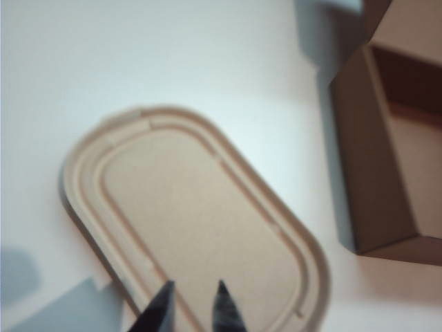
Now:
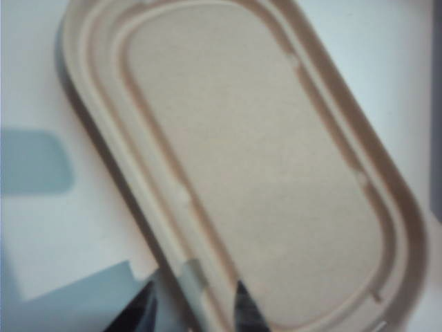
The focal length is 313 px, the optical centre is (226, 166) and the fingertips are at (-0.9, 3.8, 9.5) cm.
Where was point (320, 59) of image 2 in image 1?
[234, 154]
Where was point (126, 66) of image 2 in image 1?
[104, 186]
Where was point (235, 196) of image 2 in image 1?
[184, 257]
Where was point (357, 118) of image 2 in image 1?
[265, 188]
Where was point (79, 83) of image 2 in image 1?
[74, 203]
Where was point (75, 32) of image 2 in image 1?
[70, 172]
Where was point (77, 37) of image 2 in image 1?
[72, 174]
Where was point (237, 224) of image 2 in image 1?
[187, 276]
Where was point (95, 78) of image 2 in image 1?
[84, 198]
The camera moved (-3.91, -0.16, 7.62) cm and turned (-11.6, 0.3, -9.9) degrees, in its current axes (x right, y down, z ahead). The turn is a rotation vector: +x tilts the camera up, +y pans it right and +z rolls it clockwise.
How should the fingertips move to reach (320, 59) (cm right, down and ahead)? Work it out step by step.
Match in image 1: (234, 154)
Lens distortion: small
Without the rotation = (234, 154) rotated by (11.6, -0.3, 9.9) degrees = (240, 91)
Parallax in x = 240 - 320 = -80 px
Pixels from centre = 240 - 226 = 14 px
Depth = (focal length * move right - pixels from centre * move ahead) / parallax = (313 * (-3.91) - 14 * 7.62) / (-80) = (-1223.83 - 106.68) / (-80) = -1330.51 / (-80) = 16.6 cm
Right of the camera = (x - centre x) * depth / focal length = (320 - 226) * 16.6 / 313 = 5.0 cm
Down from the camera = (y - centre y) * depth / focal length = (59 - 166) * 16.6 / 313 = -5.7 cm
Offset = (right, down, depth) - fingertips = (5.0, -5.7, 16.6) - (-0.9, 3.8, 9.5) = (5.9, -9.5, 7.1) cm
Would the fingertips close on that exact spot? no
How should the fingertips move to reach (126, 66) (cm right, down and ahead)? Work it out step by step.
Match in image 1: (104, 186)
Lens distortion: small
Without the rotation = (104, 186) rotated by (11.6, -0.3, 9.9) degrees = (104, 101)
Parallax in y = 101 - 66 = 35 px
Pixels from centre = 101 - 166 = -65 px
Depth = (focal length * move down - pixels from centre * move ahead) / parallax = (313 * (-0.16) - (-65) * 7.62) / 35 = (-50.08 - (-495.3)) / 35 = 445.22 / 35 = 12.7 cm
Right of the camera = (x - centre x) * depth / focal length = (126 - 226) * 12.7 / 313 = -4.1 cm
Down from the camera = (y - centre y) * depth / focal length = (66 - 166) * 12.7 / 313 = -4.1 cm
Offset = (right, down, depth) - fingertips = (-4.1, -4.1, 12.7) - (-0.9, 3.8, 9.5) = (-3.2, -7.9, 3.2) cm
Would the fingertips close on that exact spot? no
